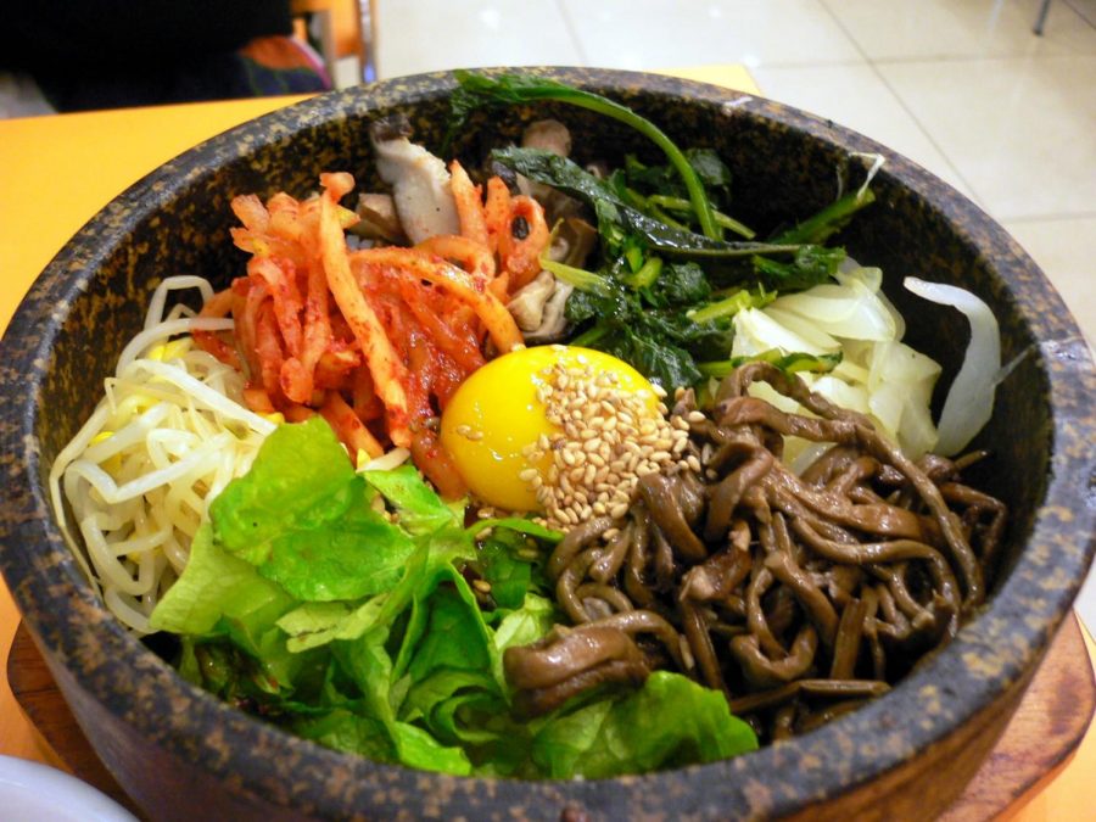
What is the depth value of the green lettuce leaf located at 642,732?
Around 26.2cm
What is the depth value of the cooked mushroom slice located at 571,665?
Around 26.0cm
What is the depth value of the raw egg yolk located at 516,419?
Around 31.5cm
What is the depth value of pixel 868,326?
Around 32.9cm
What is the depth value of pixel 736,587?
Around 27.8cm
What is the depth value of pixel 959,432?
Around 31.1cm
